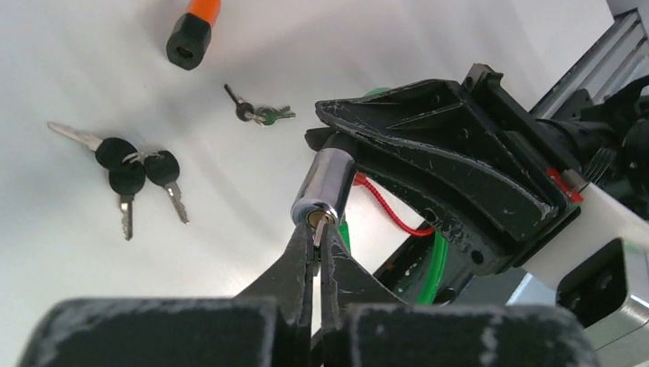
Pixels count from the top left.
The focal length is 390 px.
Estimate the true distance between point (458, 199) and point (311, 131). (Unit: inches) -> 3.4 inches
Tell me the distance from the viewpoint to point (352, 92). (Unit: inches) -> 13.8 inches
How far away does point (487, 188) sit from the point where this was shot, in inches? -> 7.1 inches
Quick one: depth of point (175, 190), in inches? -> 10.8 inches
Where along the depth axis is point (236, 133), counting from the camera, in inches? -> 11.8 inches
